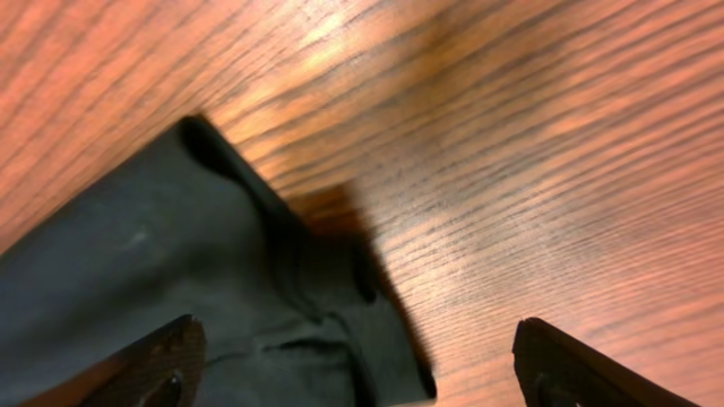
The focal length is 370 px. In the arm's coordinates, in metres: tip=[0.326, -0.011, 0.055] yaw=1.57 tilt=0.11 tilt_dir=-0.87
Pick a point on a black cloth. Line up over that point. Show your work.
Black cloth: at (177, 241)
Spot straight below the gripper: (372, 214)
Offset right in the picture ≈ -0.089 m
Offset up in the picture ≈ -0.020 m
Picture right, in the arm's axes = (cos(yaw), sin(yaw)) = (cos(1.57), sin(1.57)) = (0.001, 1.000)
Picture up, in the arm's axes = (-sin(yaw), cos(yaw)) = (-1.000, 0.001)
Move = offset right × picture right + offset up × picture up = -0.089 × (0.001, 1.000) + (-0.020) × (-1.000, 0.001) = (0.020, -0.089) m
Goal = tip + move = (0.326, -0.011) + (0.020, -0.089) = (0.346, -0.100) m
Length of the move = √(0.020² + (-0.089)²) = 0.091 m
Lined up before the move (within 0.02 m)? 0.091 ≥ 0.02, so no
